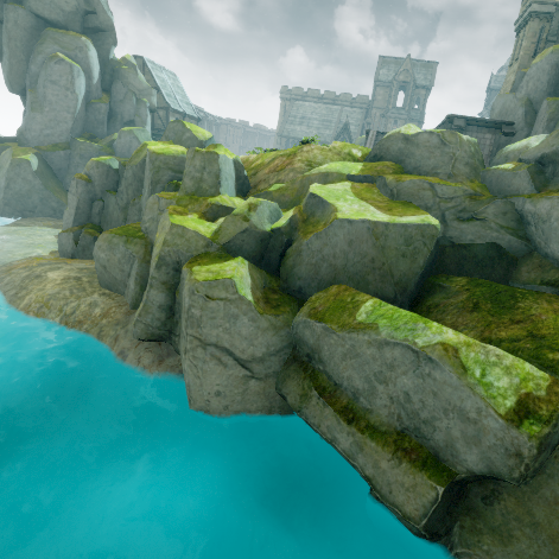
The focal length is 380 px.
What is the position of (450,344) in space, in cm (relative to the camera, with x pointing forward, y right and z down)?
(749, 351, 133)

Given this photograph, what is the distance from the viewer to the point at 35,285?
17929 millimetres

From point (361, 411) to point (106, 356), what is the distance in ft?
32.4

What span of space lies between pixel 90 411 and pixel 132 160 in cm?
1395

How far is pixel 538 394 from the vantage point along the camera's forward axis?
21.7 feet

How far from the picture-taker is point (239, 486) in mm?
10385

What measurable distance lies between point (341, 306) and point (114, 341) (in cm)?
912

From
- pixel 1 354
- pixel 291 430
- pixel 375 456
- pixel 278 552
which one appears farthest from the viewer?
pixel 1 354

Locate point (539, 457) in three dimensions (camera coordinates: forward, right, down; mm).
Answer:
(6203, 4501, 3080)

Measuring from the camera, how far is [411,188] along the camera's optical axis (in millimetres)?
13957

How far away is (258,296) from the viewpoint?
1179cm

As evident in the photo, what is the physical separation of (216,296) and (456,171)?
10477 millimetres

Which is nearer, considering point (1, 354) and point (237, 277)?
point (237, 277)

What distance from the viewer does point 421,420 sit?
794cm

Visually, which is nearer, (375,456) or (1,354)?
(375,456)

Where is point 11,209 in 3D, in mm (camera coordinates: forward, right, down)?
(34854, -22940, -6036)

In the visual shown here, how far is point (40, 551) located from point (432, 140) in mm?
17832

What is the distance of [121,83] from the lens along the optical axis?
41854mm

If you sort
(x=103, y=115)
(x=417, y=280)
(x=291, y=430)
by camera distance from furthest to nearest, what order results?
(x=103, y=115)
(x=291, y=430)
(x=417, y=280)

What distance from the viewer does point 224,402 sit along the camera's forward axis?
11.4 metres

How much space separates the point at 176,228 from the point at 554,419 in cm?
1145

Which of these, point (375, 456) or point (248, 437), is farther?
point (248, 437)

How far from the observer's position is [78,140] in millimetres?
37445
